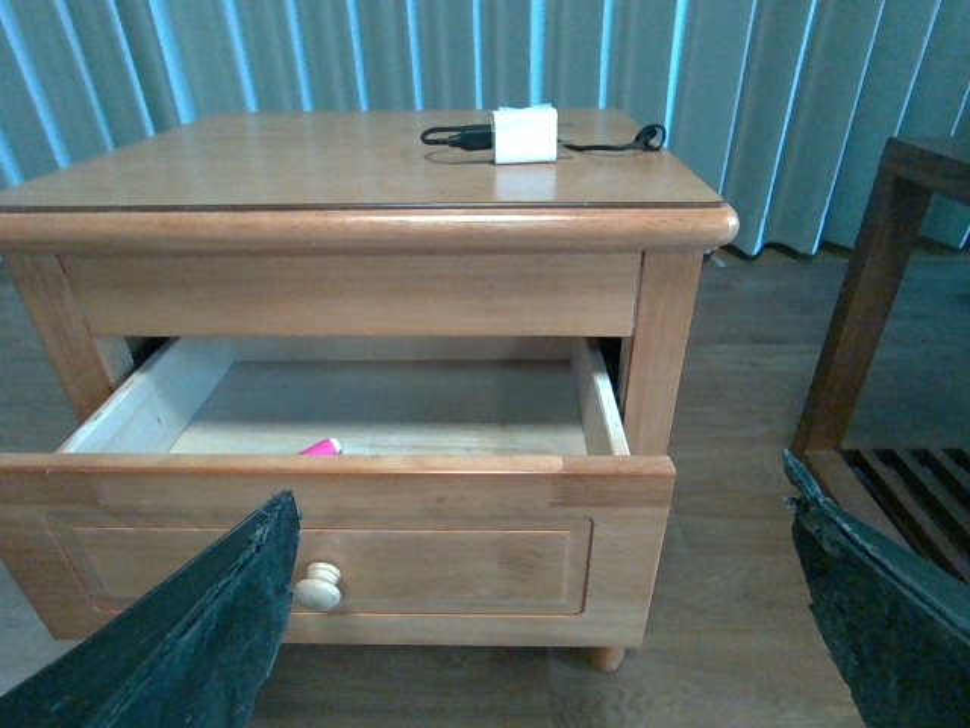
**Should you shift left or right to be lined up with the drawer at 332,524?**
left

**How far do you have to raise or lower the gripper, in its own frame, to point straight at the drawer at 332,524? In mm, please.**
down: 163 millimeters

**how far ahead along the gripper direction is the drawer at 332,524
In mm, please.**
162 millimeters

